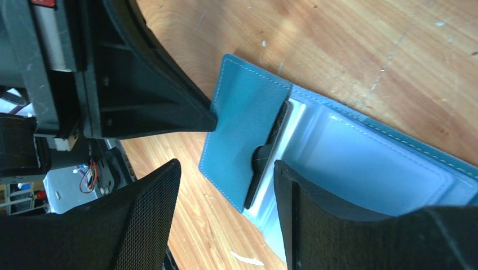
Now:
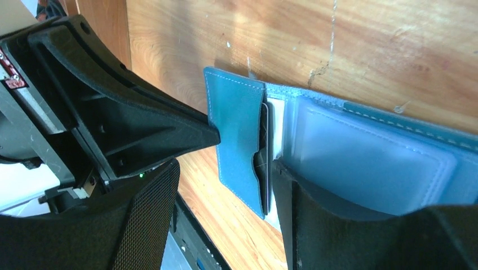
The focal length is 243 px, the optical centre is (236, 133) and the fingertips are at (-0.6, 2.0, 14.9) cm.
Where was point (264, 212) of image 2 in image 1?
[245, 206]
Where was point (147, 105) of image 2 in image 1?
[165, 73]
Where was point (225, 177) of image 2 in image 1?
[207, 166]
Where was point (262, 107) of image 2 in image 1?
[283, 105]
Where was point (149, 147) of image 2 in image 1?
[144, 115]
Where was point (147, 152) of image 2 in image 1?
[140, 119]
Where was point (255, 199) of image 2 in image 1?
[240, 192]
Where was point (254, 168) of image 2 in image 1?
[252, 160]
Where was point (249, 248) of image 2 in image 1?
[204, 236]
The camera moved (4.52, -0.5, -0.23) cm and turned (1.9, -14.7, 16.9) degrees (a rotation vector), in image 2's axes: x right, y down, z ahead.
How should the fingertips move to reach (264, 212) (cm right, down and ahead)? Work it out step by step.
Same point in image 1: (245, 206)
Lens distortion: small
With the camera's turn undone = (245, 206) rotated by (-1.9, 14.7, -16.9) degrees = (333, 203)
Shift in x = 333 - 264 = 69 px
Pixels from centre = 333 - 236 = 97 px
Depth = (focal length · move right - pixels from centre · move ahead) / shift = (243 · 4.52 - 97 · (-0.23)) / 69 = (1098.36 - (-22.31)) / 69 = 1120.67 / 69 = 16.2 cm
Right of the camera = (x - centre x) · depth / focal length = (264 - 236) · 16.2 / 243 = 1.9 cm
Down from the camera = (y - centre y) · depth / focal length = (212 - 133) · 16.2 / 243 = 5.3 cm
Offset = (right, down, depth) - fingertips = (1.9, 5.3, 16.2) - (-0.6, 2.0, 14.9) = (2.5, 3.3, 1.3) cm
Would the fingertips close on that exact spot? no
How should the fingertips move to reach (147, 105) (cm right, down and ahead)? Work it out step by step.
Same point in image 1: (165, 73)
Lens distortion: small
With the camera's turn undone = (165, 73) rotated by (-1.9, 14.7, -16.9) degrees = (216, 97)
Shift in x = 216 - 147 = 69 px
Pixels from centre = 216 - 236 = -20 px
Depth = (focal length · move right - pixels from centre · move ahead) / shift = (243 · 4.52 - (-20) · (-0.23)) / 69 = (1098.36 - 4.6) / 69 = 1093.76 / 69 = 15.9 cm
Right of the camera = (x - centre x) · depth / focal length = (147 - 236) · 15.9 / 243 = -5.8 cm
Down from the camera = (y - centre y) · depth / focal length = (105 - 133) · 15.9 / 243 = -1.8 cm
Offset = (right, down, depth) - fingertips = (-5.8, -1.8, 15.9) - (-0.6, 2.0, 14.9) = (-5.2, -3.8, 1.0) cm
Would the fingertips close on that exact spot? no
